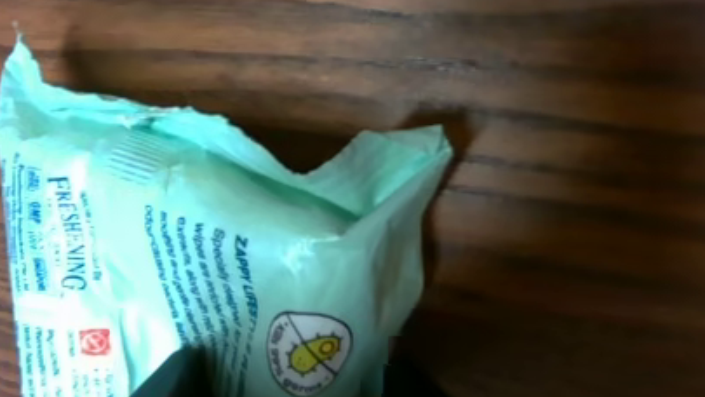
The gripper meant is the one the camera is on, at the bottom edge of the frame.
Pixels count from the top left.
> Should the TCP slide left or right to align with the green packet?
Hmm, left.
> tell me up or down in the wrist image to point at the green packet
Up.
